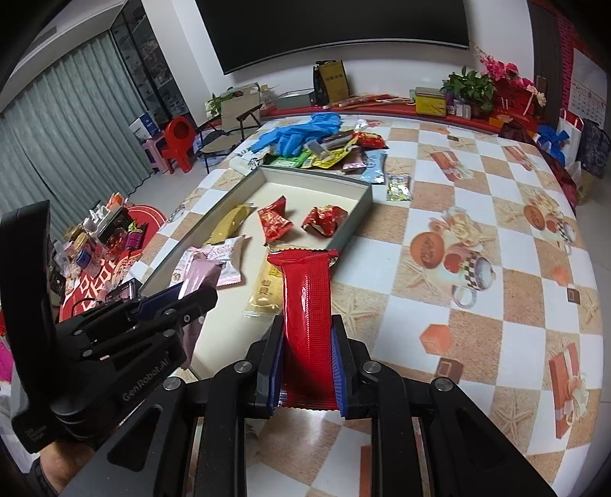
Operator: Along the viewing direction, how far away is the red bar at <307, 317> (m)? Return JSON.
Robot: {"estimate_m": 0.109}
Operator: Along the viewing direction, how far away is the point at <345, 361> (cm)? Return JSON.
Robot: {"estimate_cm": 8.1}
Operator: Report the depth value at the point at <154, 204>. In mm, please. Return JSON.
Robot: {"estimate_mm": 1816}
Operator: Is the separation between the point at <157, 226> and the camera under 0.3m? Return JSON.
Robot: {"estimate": false}
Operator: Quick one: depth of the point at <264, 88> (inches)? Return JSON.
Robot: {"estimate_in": 57.7}
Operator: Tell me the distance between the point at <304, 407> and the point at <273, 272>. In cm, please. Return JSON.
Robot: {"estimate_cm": 16.6}
